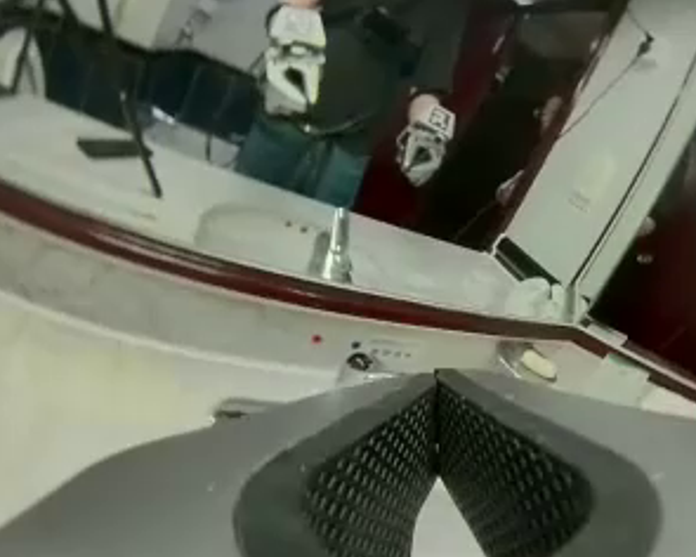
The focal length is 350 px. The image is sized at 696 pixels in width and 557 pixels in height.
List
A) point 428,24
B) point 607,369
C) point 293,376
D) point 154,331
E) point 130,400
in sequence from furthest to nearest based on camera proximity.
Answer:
point 428,24
point 607,369
point 293,376
point 154,331
point 130,400

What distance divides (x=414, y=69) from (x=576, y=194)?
0.62 metres

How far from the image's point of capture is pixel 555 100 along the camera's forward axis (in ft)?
3.49

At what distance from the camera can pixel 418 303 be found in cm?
46.0

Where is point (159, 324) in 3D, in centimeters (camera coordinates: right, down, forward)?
(-21.0, 5.6, 39.9)

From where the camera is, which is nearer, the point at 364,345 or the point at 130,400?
the point at 130,400

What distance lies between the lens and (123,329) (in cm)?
39.6

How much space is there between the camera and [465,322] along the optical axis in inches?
19.42

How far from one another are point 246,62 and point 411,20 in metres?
1.44

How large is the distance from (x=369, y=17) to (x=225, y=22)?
1.42 m

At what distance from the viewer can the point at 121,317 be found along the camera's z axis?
0.39m

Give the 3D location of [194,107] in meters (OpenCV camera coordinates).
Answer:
(-0.961, -0.970, 1.962)

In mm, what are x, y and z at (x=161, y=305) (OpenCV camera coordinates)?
(-200, 34, 386)

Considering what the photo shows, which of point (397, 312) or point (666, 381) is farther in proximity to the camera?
point (666, 381)

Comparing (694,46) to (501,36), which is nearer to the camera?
(694,46)

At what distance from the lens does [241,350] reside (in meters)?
0.44

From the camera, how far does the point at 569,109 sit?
94.7cm

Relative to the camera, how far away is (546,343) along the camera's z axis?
1.904 ft

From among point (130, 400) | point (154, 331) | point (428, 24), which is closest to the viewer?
point (130, 400)

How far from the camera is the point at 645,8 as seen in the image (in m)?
0.66

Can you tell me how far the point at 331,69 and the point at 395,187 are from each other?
969mm

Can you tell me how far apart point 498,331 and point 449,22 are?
33.32 inches

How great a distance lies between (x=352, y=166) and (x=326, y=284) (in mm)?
721
